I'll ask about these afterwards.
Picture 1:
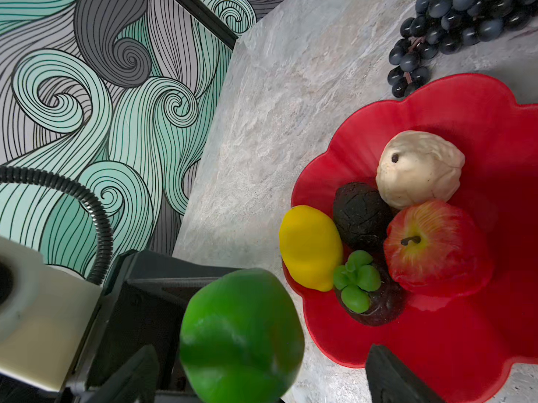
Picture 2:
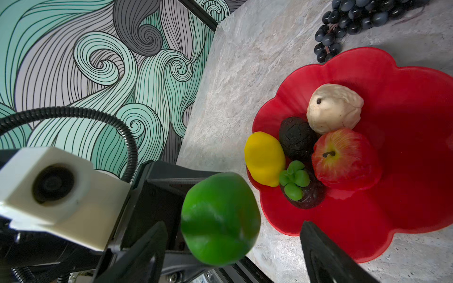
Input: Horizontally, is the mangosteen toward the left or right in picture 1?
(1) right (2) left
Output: 1
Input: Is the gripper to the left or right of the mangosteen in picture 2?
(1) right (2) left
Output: 2
